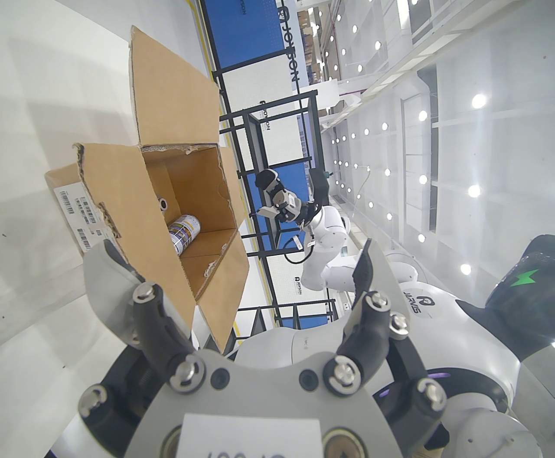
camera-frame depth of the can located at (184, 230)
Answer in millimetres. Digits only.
479
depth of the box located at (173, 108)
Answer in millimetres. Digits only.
284
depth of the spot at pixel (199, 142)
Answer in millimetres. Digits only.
388
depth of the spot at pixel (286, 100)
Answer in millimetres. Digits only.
966
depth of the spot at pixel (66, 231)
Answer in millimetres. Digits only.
289
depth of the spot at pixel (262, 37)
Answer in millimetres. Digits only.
2646
